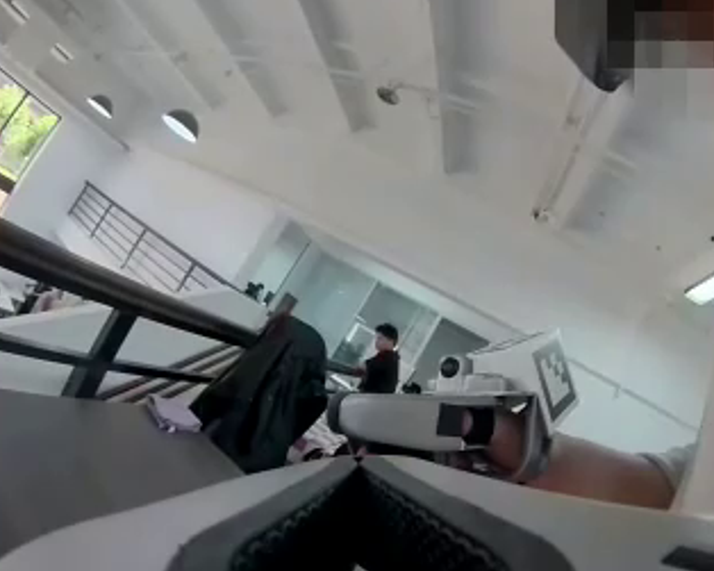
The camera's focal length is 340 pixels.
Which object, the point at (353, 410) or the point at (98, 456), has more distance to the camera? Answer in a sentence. The point at (98, 456) is deeper.
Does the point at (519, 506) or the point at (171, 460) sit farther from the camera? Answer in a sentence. It's the point at (171, 460).
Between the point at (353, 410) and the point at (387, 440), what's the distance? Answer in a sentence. It comes to 1.1 inches.
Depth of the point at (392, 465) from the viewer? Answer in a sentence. The depth is 3.9 inches.
